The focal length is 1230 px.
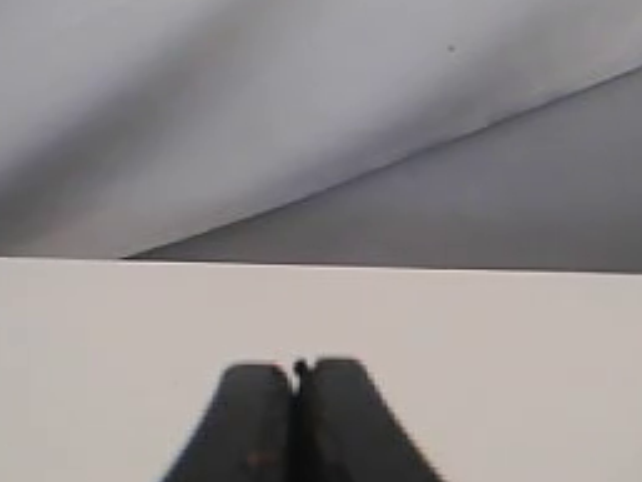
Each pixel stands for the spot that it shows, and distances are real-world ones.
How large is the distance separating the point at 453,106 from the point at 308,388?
87.5cm

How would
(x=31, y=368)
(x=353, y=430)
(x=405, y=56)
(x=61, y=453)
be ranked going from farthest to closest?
(x=405, y=56) → (x=31, y=368) → (x=61, y=453) → (x=353, y=430)

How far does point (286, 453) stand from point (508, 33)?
0.885 metres

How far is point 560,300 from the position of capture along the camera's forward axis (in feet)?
2.286

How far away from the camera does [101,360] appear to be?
0.609m

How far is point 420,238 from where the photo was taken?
1.017m

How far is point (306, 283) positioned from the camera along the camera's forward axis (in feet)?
2.302

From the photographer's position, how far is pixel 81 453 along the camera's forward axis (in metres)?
0.535

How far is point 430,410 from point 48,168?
1.570 feet

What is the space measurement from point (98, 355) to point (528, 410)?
0.211 metres

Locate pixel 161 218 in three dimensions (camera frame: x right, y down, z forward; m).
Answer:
(-0.129, -0.018, 0.984)

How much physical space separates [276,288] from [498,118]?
354 mm

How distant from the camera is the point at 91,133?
0.947 metres

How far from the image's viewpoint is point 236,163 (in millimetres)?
971

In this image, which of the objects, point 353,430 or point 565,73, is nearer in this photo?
point 353,430

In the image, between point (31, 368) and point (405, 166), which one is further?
point (405, 166)

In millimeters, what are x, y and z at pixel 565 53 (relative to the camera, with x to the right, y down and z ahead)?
(192, -147, 964)

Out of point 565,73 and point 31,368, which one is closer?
point 31,368

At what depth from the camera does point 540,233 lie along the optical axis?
1.027 m

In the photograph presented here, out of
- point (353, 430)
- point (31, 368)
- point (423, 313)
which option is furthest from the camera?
point (423, 313)

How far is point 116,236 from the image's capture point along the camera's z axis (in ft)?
3.236

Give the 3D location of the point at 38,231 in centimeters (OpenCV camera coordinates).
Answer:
(-22.5, -0.8, 97.6)

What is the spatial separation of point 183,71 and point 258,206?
0.419 ft
